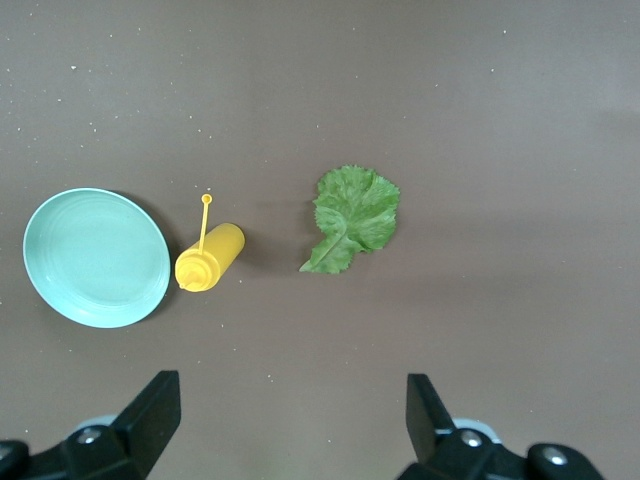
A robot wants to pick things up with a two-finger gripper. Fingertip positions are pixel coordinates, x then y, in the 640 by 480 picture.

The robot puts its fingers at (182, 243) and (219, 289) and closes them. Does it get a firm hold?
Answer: Yes

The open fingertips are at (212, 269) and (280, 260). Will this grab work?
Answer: No

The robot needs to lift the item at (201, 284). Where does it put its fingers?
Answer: [[190, 226], [211, 294]]

